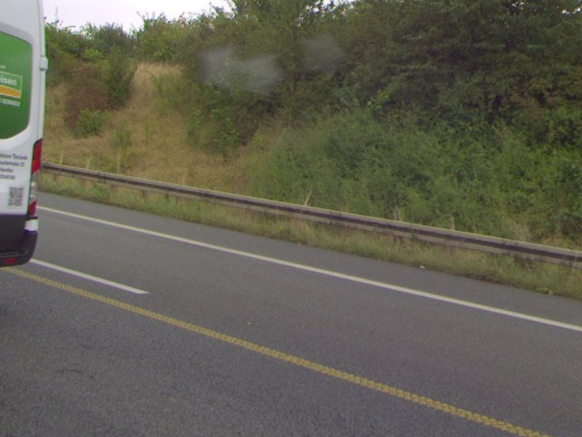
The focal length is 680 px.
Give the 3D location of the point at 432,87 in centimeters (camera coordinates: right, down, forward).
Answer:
(446, -395, 2081)

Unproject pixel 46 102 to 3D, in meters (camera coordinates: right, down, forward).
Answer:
(-1.95, -0.91, 5.71)

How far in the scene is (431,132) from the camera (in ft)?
65.0

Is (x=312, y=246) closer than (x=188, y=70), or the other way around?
(x=312, y=246)

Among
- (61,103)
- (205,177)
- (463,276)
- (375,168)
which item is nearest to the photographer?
(61,103)

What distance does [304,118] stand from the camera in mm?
24906

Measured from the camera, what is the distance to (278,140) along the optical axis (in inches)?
836

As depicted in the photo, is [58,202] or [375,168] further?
[375,168]

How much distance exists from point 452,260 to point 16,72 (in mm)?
9353

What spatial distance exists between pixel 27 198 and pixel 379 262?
8287mm

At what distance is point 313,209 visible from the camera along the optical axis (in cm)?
1528

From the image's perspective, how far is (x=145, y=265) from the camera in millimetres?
9561

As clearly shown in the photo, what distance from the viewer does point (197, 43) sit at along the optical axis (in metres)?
27.8

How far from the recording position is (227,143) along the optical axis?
2377 cm

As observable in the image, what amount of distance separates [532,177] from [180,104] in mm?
16826

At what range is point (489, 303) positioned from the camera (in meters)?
9.46

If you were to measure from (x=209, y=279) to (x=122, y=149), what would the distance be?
17830 millimetres

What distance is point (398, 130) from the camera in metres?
20.8

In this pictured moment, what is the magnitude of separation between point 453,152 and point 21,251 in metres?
15.3

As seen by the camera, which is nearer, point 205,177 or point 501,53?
point 501,53

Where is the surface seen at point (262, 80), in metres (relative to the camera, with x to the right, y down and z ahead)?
(-1.09, -5.36, 27.56)

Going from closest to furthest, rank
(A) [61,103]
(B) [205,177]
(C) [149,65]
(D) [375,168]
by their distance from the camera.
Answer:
(A) [61,103] → (D) [375,168] → (B) [205,177] → (C) [149,65]

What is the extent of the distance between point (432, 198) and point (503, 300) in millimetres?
6229
